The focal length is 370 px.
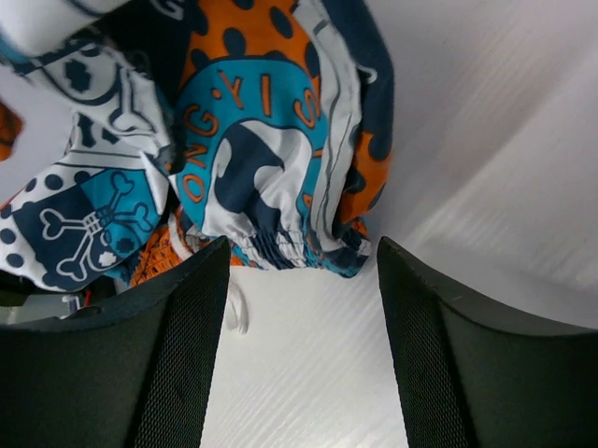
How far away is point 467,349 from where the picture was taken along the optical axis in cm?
6.9

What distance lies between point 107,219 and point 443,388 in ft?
0.67

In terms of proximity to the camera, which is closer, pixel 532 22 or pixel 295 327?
pixel 532 22

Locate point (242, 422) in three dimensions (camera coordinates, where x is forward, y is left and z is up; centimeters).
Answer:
(25.6, 4.3, -13.3)

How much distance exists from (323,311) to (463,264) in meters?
0.09

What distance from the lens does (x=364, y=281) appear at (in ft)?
0.68

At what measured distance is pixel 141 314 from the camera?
75mm

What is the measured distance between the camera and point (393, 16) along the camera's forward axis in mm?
226

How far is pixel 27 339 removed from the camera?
46 millimetres

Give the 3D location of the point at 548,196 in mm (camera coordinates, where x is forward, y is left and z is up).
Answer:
(152, -104, 16)

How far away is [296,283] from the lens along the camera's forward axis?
24.3 centimetres

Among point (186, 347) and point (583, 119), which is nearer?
point (186, 347)

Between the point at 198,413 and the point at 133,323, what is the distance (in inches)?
2.13

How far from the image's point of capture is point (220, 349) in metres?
0.29

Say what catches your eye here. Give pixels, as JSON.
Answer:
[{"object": "elastic waistband", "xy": [280, 245]}]

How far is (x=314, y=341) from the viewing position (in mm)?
224

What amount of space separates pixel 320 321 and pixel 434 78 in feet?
0.51

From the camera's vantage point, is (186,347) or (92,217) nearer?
(186,347)
